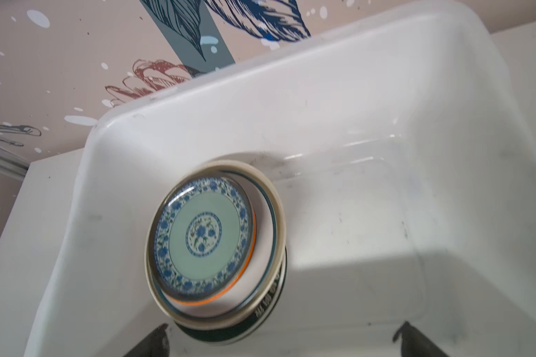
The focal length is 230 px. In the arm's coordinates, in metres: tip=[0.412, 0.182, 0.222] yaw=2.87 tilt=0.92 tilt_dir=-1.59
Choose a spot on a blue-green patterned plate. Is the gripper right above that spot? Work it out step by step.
Blue-green patterned plate: at (202, 236)
Where the gripper would land: (337, 323)
Gap right in the image ≈ -0.156 m
Gap up in the image ≈ 0.095 m
Image right, in the arm's axes = (cos(yaw), sin(yaw)) = (cos(2.87), sin(2.87)) = (-0.963, 0.268)
Image up, in the arm's axes = (-sin(yaw), cos(yaw)) = (-0.268, -0.963)
Move = gap right × image right + gap up × image up = -0.156 × (-0.963, 0.268) + 0.095 × (-0.268, -0.963) = (0.125, -0.133) m
Goal = tip + move = (0.412, 0.182) + (0.125, -0.133) = (0.537, 0.049) m
Length of the move = √(0.125² + (-0.133)²) = 0.183 m
Lined up (within 0.02 m)? 0.183 ≥ 0.02, so no
